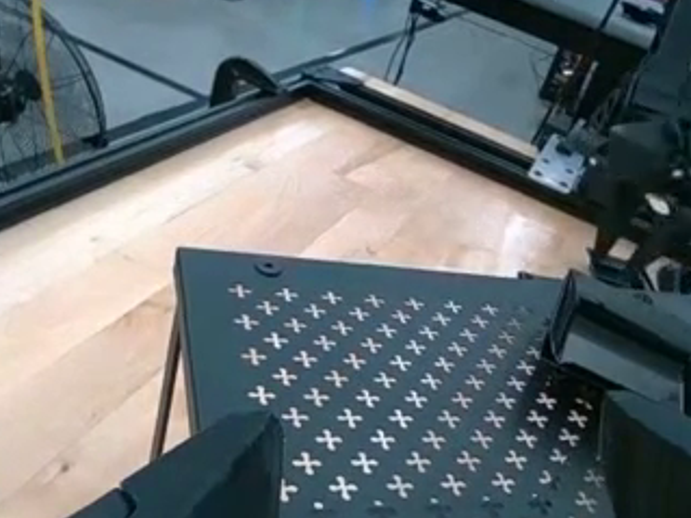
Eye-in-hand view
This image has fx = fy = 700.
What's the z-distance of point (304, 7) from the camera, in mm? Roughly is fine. 4825 mm.
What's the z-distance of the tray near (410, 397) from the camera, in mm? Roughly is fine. 214 mm.
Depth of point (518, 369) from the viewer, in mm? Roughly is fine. 241 mm.
